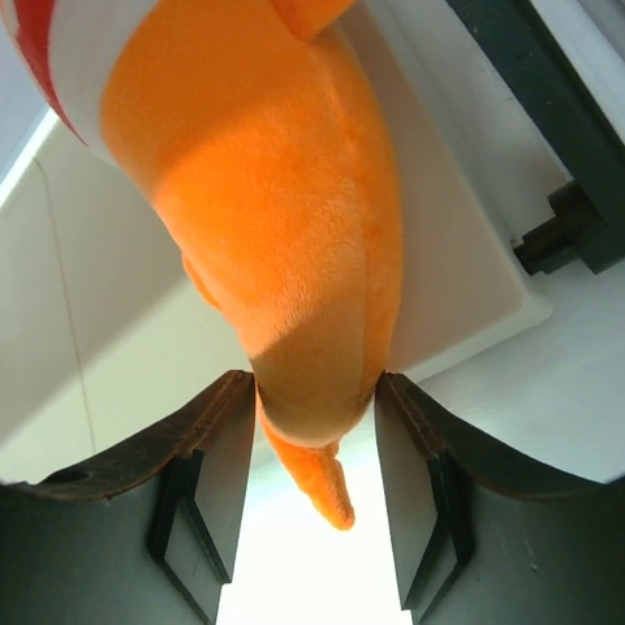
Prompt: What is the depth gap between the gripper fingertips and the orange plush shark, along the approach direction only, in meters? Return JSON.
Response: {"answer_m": 0.03}

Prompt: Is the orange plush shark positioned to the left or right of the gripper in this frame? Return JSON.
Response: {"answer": "left"}

